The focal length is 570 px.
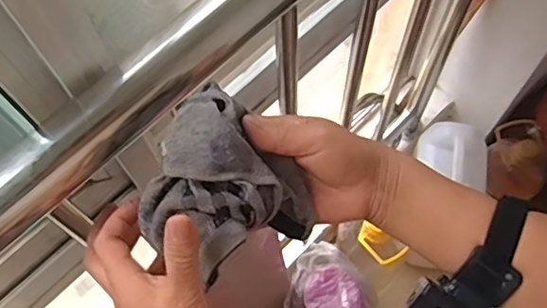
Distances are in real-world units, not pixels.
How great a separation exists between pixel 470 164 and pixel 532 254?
0.851 metres

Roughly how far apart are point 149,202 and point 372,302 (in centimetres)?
85.7

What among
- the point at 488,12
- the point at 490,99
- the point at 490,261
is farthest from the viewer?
the point at 490,99

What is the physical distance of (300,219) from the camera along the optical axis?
1.395 feet

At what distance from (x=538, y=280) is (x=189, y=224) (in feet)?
0.769

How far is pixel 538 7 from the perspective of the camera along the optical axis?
104.5cm

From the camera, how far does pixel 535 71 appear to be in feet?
3.786

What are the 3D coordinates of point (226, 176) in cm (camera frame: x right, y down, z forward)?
(-3.1, 1.5, 37.7)

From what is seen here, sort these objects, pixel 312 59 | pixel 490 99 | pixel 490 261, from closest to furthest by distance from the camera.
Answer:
pixel 490 261 → pixel 312 59 → pixel 490 99

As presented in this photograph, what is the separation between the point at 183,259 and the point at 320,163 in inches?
4.70

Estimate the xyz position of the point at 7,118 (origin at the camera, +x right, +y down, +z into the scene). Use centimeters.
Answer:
(-22.6, -3.0, 48.5)

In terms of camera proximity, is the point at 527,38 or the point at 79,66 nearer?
the point at 79,66

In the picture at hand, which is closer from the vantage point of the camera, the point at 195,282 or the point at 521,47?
the point at 195,282

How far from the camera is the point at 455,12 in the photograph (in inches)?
37.25

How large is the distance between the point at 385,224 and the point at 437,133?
0.825m

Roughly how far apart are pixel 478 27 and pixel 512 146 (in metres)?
0.254

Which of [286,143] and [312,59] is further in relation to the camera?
[312,59]

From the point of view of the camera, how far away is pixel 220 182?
37.7 centimetres

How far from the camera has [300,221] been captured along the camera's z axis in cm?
42.6

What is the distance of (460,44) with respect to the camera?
3.827 ft

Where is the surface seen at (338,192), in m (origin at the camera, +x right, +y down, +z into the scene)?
(0.048, 0.028, 0.424)

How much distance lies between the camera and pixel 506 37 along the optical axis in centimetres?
111.8

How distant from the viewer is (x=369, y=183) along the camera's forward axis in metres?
0.420
